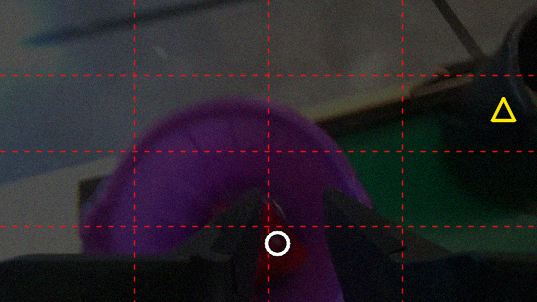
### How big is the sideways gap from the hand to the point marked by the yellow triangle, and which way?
right by 16 centimetres

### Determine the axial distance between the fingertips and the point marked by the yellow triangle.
10 centimetres

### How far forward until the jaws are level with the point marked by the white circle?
10 centimetres

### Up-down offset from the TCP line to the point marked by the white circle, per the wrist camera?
down by 10 centimetres

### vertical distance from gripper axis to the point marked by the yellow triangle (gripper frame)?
up by 2 centimetres

